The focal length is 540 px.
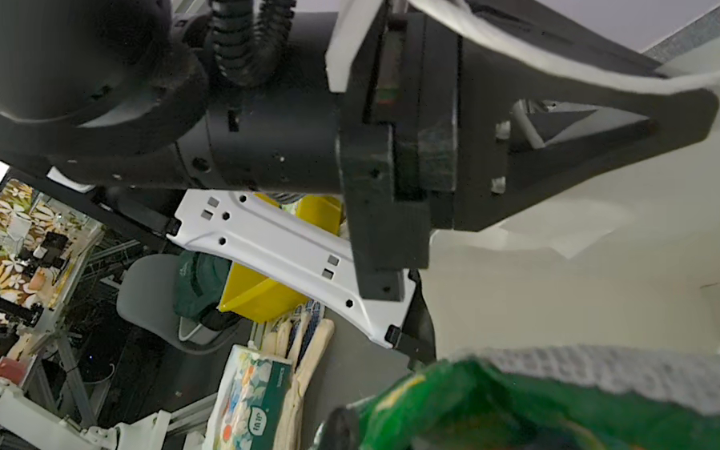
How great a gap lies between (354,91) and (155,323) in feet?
4.829

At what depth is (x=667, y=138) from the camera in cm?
15.7

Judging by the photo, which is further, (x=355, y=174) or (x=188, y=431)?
(x=188, y=431)

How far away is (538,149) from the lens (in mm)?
165

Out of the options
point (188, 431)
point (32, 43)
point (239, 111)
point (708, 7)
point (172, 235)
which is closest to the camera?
point (32, 43)

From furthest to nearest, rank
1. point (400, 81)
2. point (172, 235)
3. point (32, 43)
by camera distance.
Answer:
point (172, 235), point (400, 81), point (32, 43)

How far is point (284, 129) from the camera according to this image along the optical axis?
6.20 inches

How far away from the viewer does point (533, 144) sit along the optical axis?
0.166 metres

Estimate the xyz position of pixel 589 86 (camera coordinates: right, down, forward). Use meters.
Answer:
(0.061, -0.035, 0.141)

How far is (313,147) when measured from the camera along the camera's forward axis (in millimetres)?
158

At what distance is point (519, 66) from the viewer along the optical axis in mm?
138

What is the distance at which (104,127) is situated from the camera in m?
0.146

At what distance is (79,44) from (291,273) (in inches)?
11.99

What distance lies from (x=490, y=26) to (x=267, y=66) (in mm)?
61

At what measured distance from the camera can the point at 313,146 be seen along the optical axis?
158 mm

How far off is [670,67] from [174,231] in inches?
14.46

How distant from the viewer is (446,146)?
0.132m

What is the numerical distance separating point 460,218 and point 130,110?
10.1 centimetres

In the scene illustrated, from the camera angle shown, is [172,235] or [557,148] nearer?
[557,148]

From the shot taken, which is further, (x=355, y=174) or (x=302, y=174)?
(x=302, y=174)

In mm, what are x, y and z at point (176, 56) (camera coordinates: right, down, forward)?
(-53, -46, 149)

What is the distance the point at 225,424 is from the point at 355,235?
64.2cm

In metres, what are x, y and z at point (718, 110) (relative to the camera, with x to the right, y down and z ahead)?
(0.104, -0.032, 0.154)
